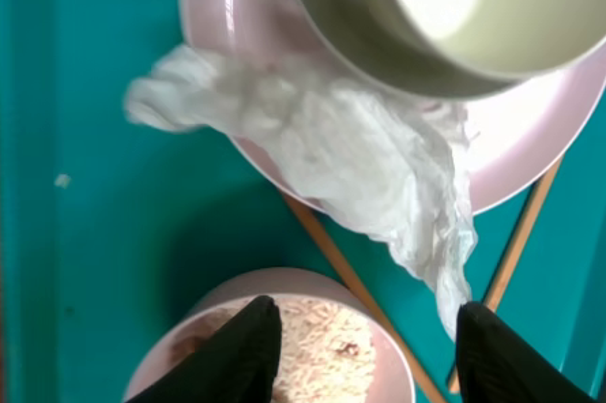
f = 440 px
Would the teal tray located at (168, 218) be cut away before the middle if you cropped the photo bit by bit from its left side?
Yes.
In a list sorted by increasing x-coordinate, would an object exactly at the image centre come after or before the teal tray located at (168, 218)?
After.
